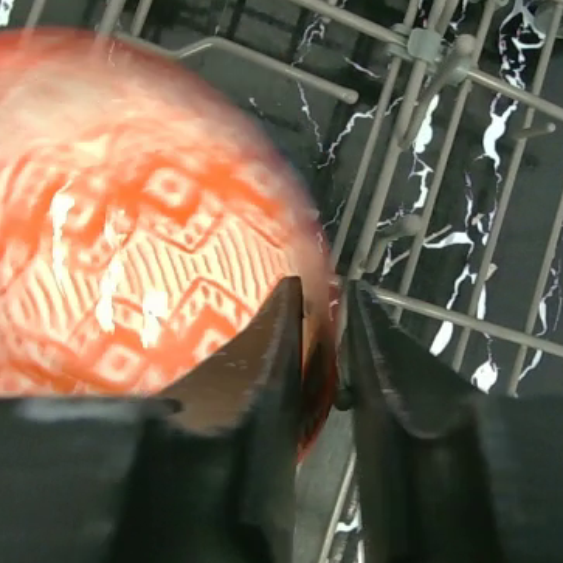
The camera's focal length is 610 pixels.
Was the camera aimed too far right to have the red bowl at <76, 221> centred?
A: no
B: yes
B
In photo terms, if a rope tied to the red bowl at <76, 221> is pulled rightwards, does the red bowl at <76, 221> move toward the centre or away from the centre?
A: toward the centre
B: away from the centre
A
